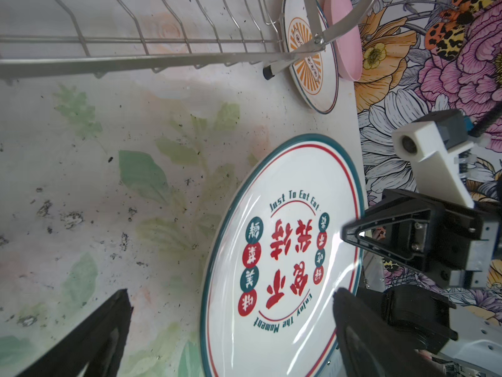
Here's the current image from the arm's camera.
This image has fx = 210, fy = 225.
For someone behind the camera facing the same way, is the dish rack @ column 97, row 37 on their left-hand side?
yes

Going by the picture, should the dish rack @ column 97, row 37 be shifted left or right to make it more off-centre?
left

